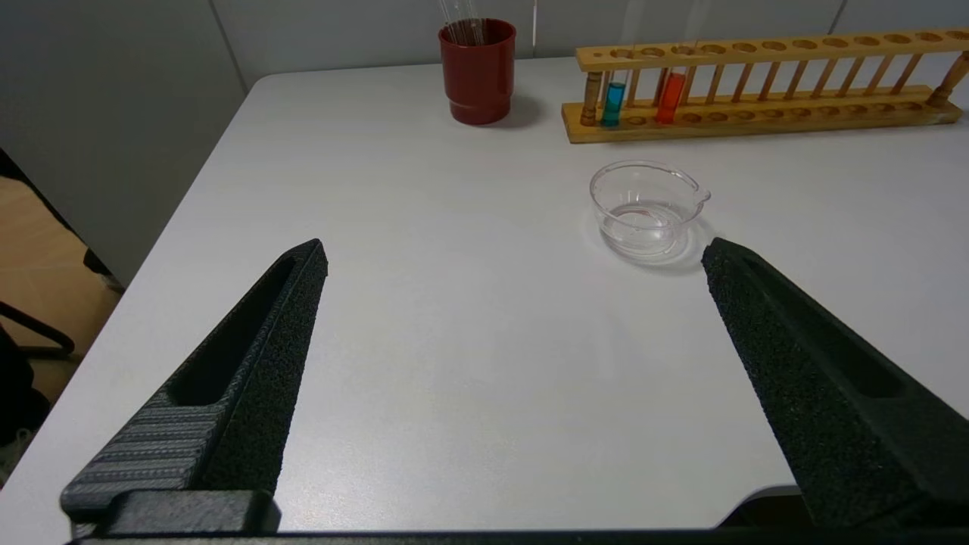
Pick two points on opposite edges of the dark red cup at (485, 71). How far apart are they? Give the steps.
Real size ≈ 7.3 cm
Opposite edges: (445, 76), (513, 68)
Size in the image = √((513 − 445)² + (76 − 68)²) = 68 px
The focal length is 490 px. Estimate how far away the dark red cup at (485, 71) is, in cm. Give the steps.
Distance from the camera = focal length × real size ÷ size in the image = 490 × 7.3 ÷ 68 = 52.6 cm
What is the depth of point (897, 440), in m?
0.067
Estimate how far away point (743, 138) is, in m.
0.495
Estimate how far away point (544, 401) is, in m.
0.307
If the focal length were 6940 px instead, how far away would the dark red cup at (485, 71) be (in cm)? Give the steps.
Distance from the camera = focal length × real size ÷ size in the image = 6940 × 7.3 ÷ 68 = 745.0 cm
